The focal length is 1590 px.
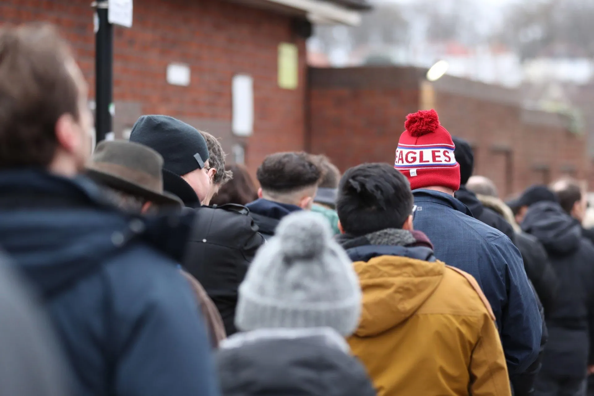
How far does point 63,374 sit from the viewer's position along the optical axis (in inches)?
104

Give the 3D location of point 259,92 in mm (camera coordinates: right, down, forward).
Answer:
(-470, -1322, 19891)

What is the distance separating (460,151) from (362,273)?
394cm

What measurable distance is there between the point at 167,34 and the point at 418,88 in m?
5.64

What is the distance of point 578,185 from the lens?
14.8 meters

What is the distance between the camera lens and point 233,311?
6.57 m

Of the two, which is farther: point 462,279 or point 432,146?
point 432,146

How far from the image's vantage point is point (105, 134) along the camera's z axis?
9.34 meters

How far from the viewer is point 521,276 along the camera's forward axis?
22.8ft

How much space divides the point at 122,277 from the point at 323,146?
1942 cm

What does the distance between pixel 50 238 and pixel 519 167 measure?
28.7 metres

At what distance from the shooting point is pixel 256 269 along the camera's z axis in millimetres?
3707

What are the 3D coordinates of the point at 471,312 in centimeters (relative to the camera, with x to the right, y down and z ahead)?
(60, 39, 549)

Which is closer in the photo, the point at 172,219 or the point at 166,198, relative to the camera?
the point at 172,219

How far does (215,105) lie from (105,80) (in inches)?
353

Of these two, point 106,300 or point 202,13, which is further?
point 202,13

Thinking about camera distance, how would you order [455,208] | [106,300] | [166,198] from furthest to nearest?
[455,208] → [166,198] → [106,300]

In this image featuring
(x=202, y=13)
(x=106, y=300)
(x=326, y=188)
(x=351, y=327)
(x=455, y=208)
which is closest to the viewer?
(x=106, y=300)

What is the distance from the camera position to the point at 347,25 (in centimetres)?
2247

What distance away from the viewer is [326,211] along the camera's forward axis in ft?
35.6

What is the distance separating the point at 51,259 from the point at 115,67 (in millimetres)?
13048

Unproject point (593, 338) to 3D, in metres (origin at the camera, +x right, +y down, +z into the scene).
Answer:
(2.46, 1.16, 13.19)

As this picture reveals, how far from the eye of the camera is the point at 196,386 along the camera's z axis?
292cm
